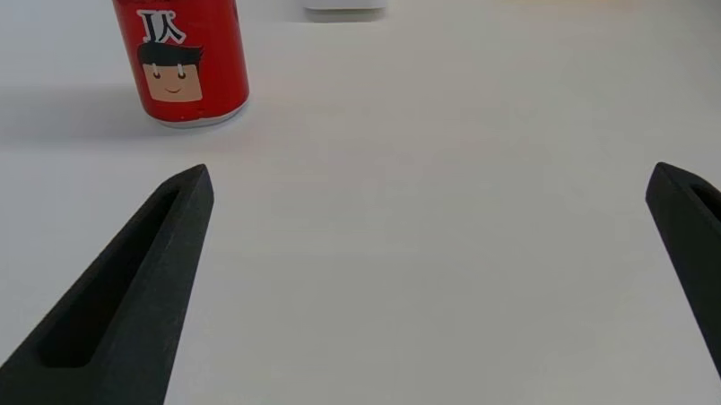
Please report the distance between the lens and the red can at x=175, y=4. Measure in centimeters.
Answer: 27.9
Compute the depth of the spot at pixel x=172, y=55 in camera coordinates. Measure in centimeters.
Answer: 29.9
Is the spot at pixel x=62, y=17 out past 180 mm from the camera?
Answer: yes
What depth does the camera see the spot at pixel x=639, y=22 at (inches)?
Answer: 17.0
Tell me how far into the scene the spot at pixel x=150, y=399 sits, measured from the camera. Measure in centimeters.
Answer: 9.3
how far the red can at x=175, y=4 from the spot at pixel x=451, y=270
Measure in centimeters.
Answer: 17.9
